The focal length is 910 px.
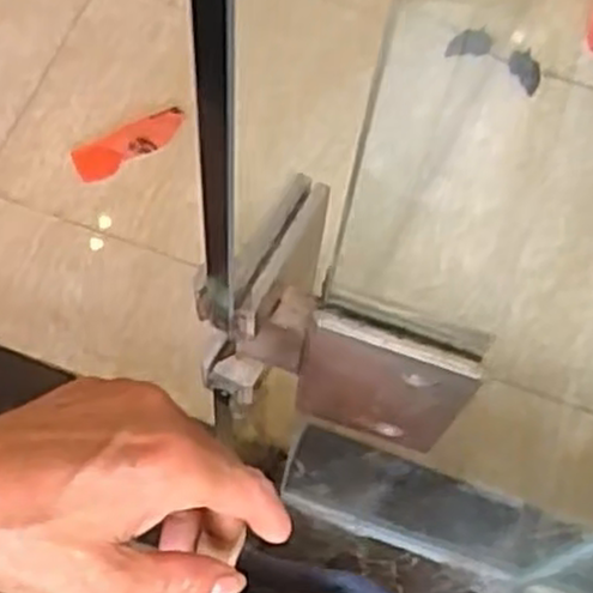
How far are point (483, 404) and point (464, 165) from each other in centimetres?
20.8

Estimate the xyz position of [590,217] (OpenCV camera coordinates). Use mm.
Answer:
(242, -65, 754)

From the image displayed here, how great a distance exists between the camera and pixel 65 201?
74.1cm

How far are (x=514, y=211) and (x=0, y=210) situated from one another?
42.0 cm

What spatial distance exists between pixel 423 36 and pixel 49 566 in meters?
0.634

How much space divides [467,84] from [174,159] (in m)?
0.265

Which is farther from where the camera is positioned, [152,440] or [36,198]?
[36,198]

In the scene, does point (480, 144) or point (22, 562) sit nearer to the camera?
point (22, 562)

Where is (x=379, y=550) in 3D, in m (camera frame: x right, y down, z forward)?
(0.048, 0.148, 0.524)

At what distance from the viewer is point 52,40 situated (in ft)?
2.693

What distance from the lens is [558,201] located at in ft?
2.495

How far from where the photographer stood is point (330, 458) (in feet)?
1.762

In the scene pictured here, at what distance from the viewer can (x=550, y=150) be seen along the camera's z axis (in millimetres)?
781

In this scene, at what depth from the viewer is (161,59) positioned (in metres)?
0.791

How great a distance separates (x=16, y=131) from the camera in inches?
29.73

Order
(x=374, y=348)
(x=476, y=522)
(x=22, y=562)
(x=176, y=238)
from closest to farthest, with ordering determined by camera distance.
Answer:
(x=374, y=348)
(x=22, y=562)
(x=476, y=522)
(x=176, y=238)

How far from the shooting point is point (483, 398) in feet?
2.252

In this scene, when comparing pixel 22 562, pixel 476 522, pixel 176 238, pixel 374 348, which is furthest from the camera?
pixel 176 238

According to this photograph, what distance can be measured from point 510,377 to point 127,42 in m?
0.439

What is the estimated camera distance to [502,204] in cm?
75.6

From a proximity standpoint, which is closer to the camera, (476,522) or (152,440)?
(152,440)

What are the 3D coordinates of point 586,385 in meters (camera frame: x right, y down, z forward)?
(0.222, 0.068, 0.694)

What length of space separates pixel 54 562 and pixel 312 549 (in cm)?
24.1
